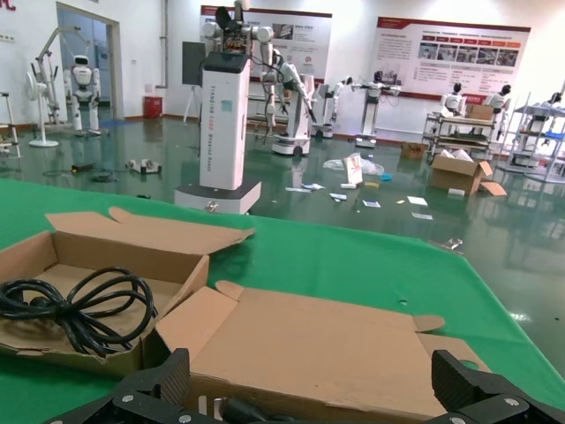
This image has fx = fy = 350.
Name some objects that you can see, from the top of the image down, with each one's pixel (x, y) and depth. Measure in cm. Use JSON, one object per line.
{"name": "wall poster board", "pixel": [302, 38], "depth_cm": 641.2}
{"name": "wall poster board", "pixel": [426, 58], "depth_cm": 614.8}
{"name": "white humanoid robot", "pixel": [87, 79], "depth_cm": 534.6}
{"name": "white humanoid robot", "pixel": [500, 102], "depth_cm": 580.8}
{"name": "white humanoid robot", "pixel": [453, 104], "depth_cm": 600.0}
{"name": "red trash bin", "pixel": [153, 106], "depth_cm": 673.0}
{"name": "white humanoid robot", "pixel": [325, 129], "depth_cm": 671.2}
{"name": "white humanoid robot", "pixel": [367, 138], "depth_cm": 658.7}
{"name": "white humanoid robot", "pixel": [295, 140], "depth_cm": 567.4}
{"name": "clear plastic bag", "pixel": [369, 168], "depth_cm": 509.7}
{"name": "open brown cardboard box", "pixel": [448, 173], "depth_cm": 461.4}
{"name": "white humanoid robot", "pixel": [222, 186], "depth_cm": 265.3}
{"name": "white paper sheet", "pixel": [416, 200], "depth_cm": 396.7}
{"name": "open brown cardboard box", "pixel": [171, 255], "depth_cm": 49.4}
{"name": "coiled black cable", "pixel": [21, 299], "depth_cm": 39.9}
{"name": "open brown cardboard box", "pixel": [299, 357], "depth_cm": 34.3}

